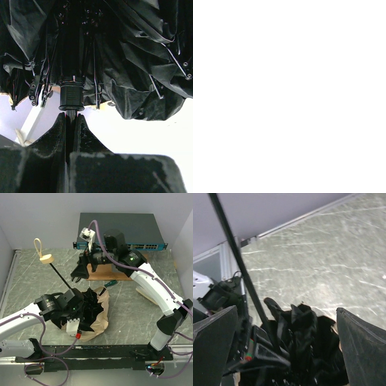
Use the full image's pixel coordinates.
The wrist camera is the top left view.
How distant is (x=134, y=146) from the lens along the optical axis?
690mm

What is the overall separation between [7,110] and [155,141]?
62.1cm

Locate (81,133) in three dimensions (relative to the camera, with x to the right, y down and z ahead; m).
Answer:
(-0.009, 0.021, 0.098)

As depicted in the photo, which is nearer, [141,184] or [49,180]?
[141,184]

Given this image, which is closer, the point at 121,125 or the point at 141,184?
the point at 141,184

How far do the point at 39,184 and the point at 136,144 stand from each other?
690mm

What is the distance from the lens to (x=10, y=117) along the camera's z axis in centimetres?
70.1

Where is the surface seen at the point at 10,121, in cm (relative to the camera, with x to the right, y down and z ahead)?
(-36.0, 10.5, 69.4)

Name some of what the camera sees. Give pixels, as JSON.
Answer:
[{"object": "runner", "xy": [71, 96]}]

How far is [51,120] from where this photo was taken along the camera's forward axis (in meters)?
0.72

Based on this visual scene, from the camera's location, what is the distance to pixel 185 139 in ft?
1.92

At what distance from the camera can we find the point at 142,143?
696mm

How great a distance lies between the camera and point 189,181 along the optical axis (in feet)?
2.14

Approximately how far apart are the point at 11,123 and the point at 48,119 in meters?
0.15

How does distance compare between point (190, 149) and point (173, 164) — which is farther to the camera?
point (190, 149)

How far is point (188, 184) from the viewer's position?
0.65 meters

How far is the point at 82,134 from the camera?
96mm

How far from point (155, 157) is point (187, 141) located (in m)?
0.65
